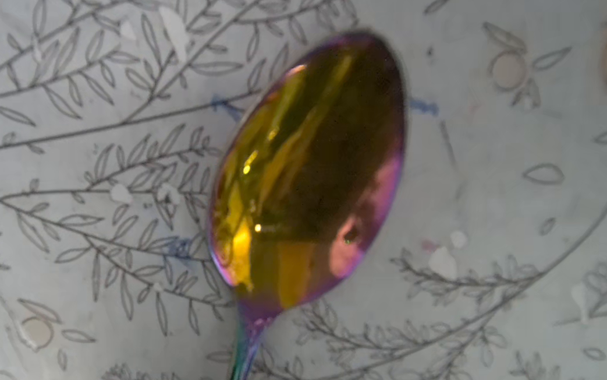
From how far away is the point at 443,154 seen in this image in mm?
98

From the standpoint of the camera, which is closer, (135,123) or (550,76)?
(135,123)

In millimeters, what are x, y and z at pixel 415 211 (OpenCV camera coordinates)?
(24, 5, 97)

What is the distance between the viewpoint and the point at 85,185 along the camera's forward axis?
7.6cm

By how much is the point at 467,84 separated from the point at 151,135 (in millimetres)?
68

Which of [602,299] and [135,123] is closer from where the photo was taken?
[135,123]

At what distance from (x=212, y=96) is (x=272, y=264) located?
0.035 meters

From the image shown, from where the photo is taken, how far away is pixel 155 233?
3.20 inches

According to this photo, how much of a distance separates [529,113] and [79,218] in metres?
0.100

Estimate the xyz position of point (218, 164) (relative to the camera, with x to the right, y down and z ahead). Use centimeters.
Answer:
(-1.9, -0.5, 8.4)

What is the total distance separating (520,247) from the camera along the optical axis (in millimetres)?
105

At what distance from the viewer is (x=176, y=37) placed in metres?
0.080

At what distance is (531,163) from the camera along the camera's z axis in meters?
0.104

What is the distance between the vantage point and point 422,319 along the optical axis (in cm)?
10.0

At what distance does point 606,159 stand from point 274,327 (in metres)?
0.082

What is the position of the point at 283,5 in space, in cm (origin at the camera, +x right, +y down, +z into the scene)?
(-0.5, -3.5, 8.5)

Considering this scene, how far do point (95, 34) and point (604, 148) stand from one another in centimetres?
11.3

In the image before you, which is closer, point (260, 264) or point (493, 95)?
point (260, 264)

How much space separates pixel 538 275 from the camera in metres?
0.107

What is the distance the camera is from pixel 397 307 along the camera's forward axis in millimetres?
98
